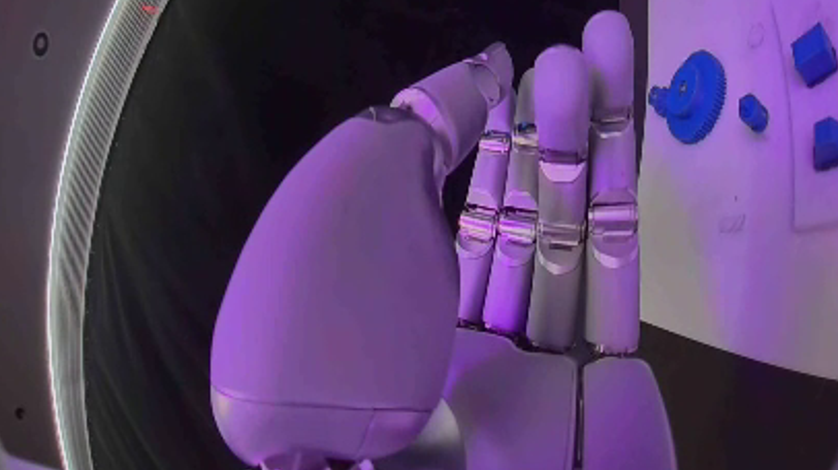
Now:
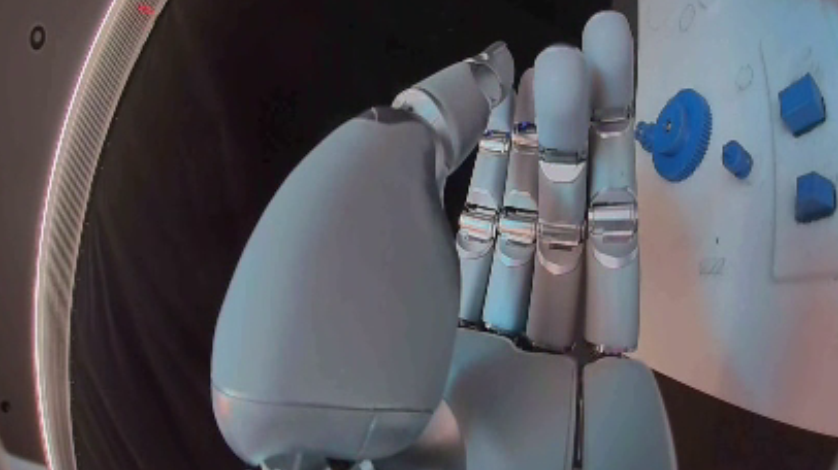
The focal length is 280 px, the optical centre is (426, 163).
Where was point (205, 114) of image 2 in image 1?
[210, 107]
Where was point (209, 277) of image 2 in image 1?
[219, 270]
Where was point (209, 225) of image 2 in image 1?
[218, 218]
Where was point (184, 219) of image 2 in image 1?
[193, 214]
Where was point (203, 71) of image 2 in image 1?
[207, 65]
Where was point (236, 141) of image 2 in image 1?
[242, 132]
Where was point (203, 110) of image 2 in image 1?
[208, 104]
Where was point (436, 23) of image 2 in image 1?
[441, 4]
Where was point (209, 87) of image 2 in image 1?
[214, 81]
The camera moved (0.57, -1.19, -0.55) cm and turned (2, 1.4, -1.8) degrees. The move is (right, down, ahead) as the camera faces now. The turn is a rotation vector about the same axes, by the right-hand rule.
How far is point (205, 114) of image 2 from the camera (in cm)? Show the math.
Same point in image 1: (210, 107)
Lens distortion: too large to triangulate
Depth by eye ≈ 64.1 cm
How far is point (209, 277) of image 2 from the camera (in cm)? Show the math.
Same point in image 1: (219, 270)
Lens distortion: too large to triangulate
Depth by eye ≈ 55.8 cm
